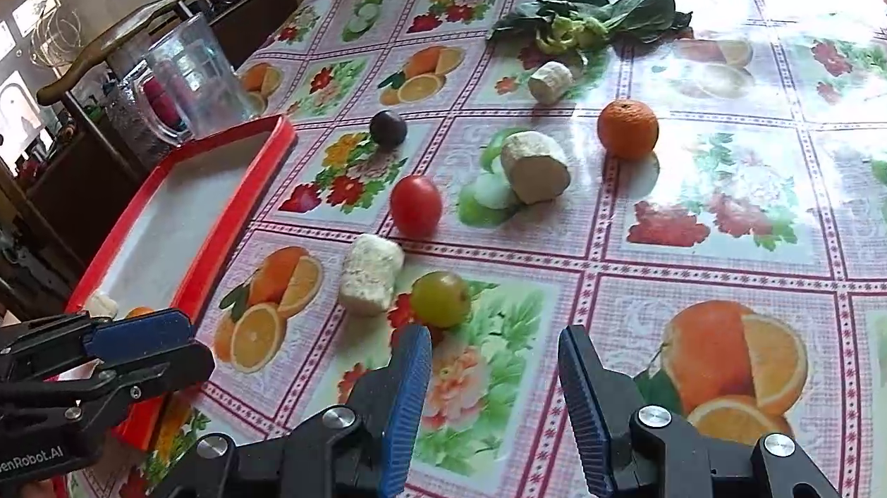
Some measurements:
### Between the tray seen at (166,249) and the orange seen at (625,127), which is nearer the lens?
The orange.

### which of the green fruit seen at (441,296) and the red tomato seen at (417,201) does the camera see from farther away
The red tomato.

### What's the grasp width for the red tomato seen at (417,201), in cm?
Approximately 2.8 centimeters.

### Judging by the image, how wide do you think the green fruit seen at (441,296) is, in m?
Approximately 0.027 meters.

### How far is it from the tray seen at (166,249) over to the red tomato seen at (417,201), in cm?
Approximately 27.1 centimeters.

